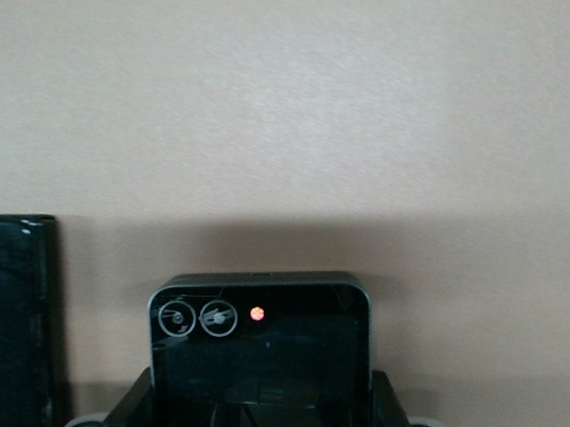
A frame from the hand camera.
- depth of the small black flip phone @ 261,369
I need it in metres. Roughly is fine.
= 0.12
- Find the distance between the spot at 487,119 and the camera. I need it in metres. Roughly is fine.
= 0.13
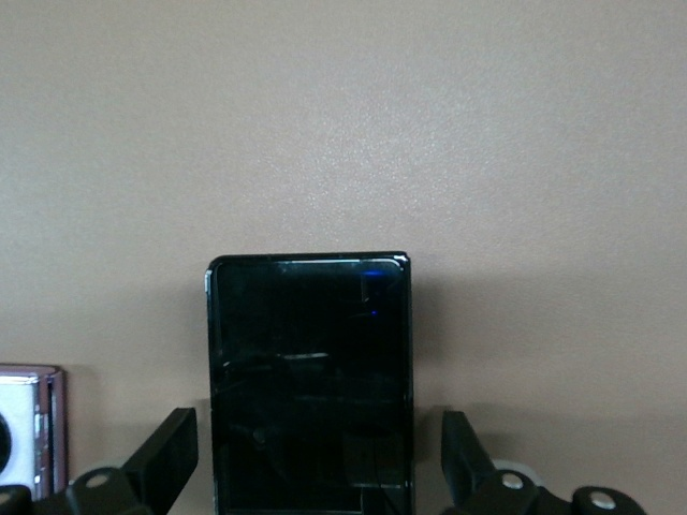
- depth of the long black slab phone @ 309,365
I need it in metres. Roughly is fine.
= 0.13
- Find the distance between the spot at 359,290 and the camera. I need it in metres. Roughly is fine.
= 0.13
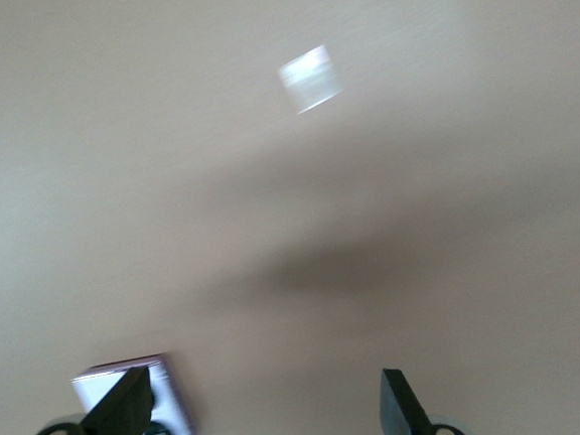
- depth of the squarish lavender-white flip phone @ 175,411
I need it in metres. Roughly is fine.
= 0.31
- Find the distance between the spot at 548,254 and the camera. I need it in metres. Roughly is fine.
= 0.25
